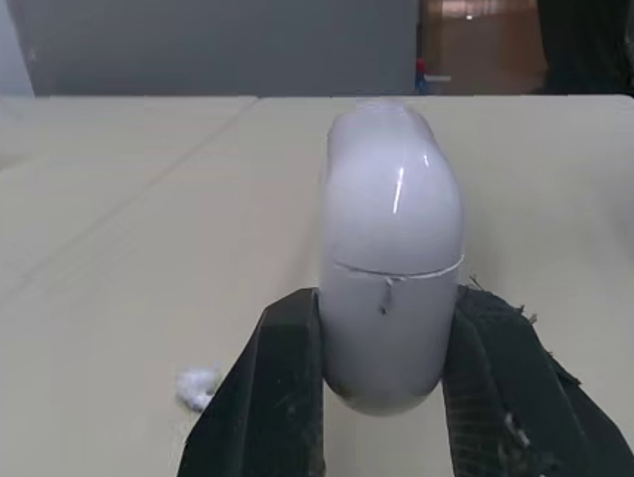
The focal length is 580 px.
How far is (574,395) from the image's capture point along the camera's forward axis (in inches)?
2.58

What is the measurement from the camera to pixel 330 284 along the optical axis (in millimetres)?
82

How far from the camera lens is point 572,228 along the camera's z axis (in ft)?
1.048

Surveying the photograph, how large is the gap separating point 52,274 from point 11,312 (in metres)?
0.037

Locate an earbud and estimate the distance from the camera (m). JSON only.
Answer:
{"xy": [392, 240], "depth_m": 0.075}

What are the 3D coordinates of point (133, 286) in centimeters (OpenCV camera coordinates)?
(-9.8, 2.6, 31.1)

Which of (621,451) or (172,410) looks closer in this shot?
(621,451)

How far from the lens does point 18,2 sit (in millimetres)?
744

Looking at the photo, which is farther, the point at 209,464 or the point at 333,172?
the point at 333,172

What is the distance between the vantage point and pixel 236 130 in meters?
0.521

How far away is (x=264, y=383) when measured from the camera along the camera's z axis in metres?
0.069

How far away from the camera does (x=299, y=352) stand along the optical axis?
73 mm

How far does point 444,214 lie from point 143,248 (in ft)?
0.970

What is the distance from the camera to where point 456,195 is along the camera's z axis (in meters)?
0.083

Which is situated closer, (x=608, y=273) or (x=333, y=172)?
(x=333, y=172)

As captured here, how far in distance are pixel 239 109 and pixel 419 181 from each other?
1.702 feet

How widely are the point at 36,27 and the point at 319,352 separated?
2.688 feet

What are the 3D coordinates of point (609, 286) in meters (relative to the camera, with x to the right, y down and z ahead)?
(0.140, 0.023, 0.270)
